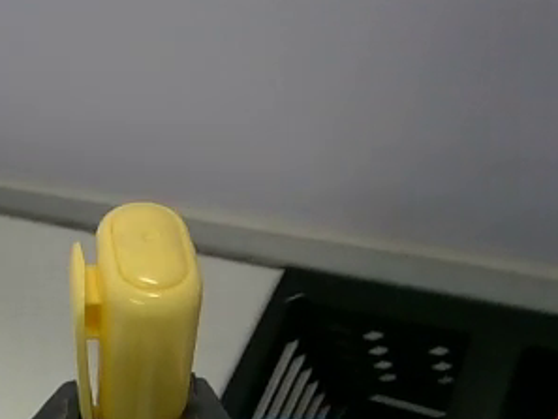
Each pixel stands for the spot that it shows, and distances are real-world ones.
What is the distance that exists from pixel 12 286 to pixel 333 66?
31.5cm

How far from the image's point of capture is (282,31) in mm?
400

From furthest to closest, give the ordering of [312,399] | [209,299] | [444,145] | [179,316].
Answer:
[209,299] → [444,145] → [312,399] → [179,316]

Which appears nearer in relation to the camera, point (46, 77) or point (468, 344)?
point (468, 344)

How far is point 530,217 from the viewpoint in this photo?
1.415 ft

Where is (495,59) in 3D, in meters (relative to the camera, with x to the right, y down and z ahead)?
(0.095, -0.066, 0.363)

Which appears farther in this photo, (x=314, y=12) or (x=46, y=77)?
(x=46, y=77)

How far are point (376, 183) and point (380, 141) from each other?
3.6 centimetres

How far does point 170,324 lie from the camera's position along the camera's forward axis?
0.341 feet

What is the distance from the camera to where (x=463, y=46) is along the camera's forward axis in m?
0.363

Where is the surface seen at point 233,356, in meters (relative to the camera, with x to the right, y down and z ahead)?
(-0.028, 0.092, 0.464)

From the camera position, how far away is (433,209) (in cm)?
46.0

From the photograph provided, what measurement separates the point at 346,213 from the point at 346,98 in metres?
0.101

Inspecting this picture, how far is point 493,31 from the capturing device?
352 millimetres

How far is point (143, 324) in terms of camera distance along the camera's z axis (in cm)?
10.3

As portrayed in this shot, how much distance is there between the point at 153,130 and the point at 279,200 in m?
0.098

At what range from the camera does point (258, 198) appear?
52.4cm

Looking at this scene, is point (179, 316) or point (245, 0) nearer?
point (179, 316)

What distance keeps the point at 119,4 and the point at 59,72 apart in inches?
3.77

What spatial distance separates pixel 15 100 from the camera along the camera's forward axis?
1.821 ft

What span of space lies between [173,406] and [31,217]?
1.789ft

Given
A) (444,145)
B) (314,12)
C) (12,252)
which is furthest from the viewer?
(12,252)

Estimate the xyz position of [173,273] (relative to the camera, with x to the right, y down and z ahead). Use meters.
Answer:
(-0.015, 0.009, 0.104)
